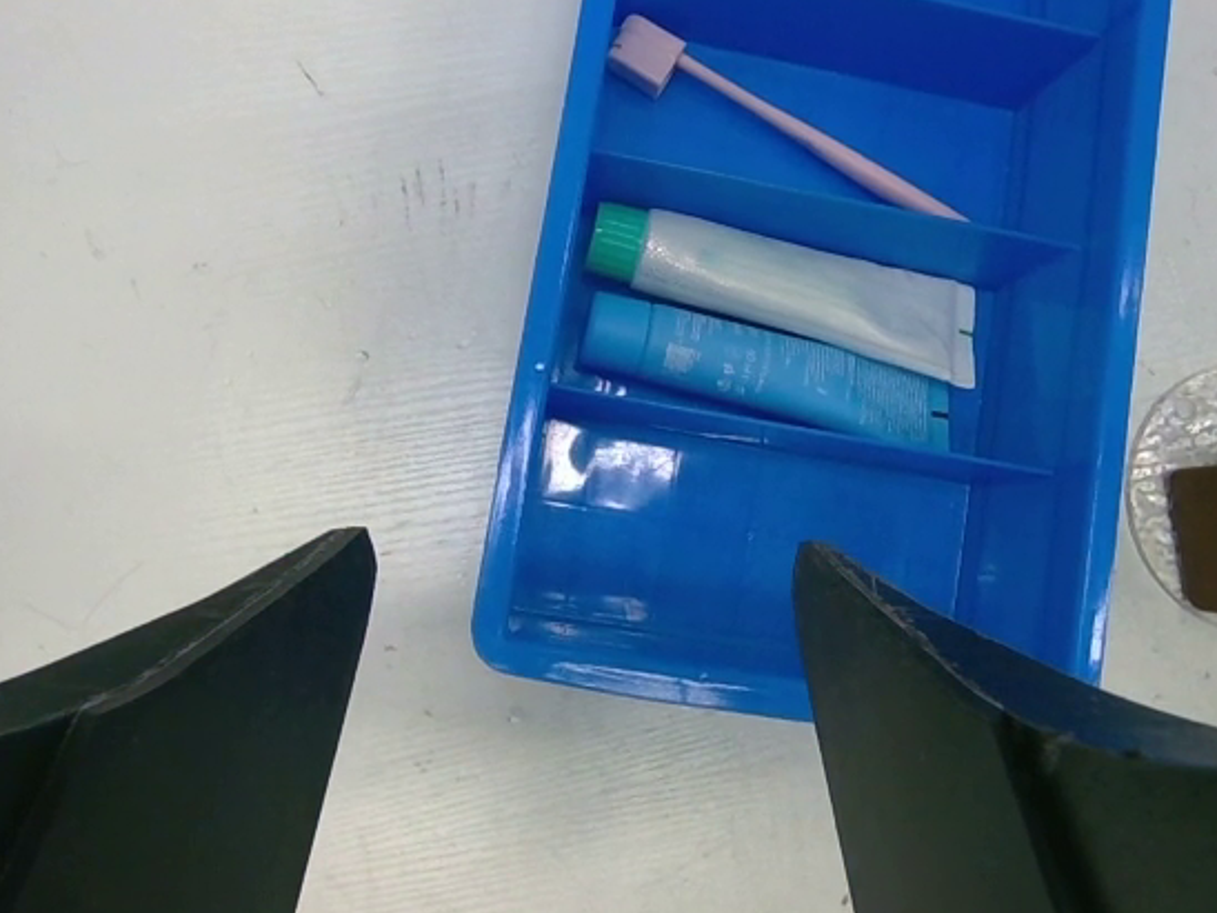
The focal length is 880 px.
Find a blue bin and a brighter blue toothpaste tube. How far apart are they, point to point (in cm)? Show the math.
Blue bin: pixel (980, 52), depth ~ 33.6 cm
Brighter blue toothpaste tube: pixel (787, 378), depth ~ 33.0 cm
Offset in the image plane ~ 14.9 cm
Depth offset = 33.6 - 33.0 = 0.6 cm
Distance = sqrt(offset in the image plane**2 + depth offset**2) = sqrt(14.9**2 + 0.6**2) = 14.9 cm
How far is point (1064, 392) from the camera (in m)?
0.305
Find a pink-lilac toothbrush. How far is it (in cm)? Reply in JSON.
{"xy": [645, 56], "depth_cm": 34.3}
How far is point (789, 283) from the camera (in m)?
0.333
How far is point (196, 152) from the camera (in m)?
0.345
